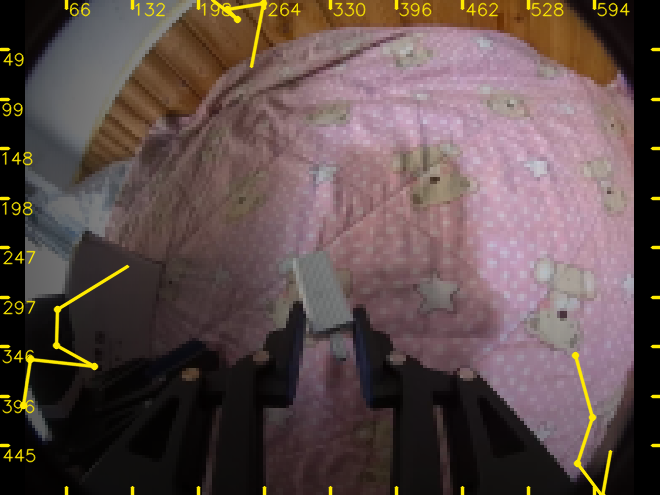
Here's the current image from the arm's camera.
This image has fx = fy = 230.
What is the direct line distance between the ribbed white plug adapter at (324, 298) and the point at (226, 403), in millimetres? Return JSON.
{"estimate_mm": 69}
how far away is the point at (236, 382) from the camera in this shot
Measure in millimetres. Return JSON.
{"estimate_mm": 64}
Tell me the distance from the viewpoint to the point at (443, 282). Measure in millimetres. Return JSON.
{"estimate_mm": 124}
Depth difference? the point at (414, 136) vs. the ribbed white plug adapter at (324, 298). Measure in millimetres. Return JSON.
{"estimate_mm": 53}
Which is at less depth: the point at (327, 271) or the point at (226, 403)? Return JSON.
{"estimate": "point at (226, 403)"}
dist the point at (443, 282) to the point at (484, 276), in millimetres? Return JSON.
{"estimate_mm": 27}
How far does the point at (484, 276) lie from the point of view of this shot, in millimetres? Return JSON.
{"estimate_mm": 114}
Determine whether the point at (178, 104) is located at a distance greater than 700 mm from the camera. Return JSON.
{"estimate": false}
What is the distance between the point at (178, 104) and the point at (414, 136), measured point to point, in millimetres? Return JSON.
{"estimate_mm": 453}
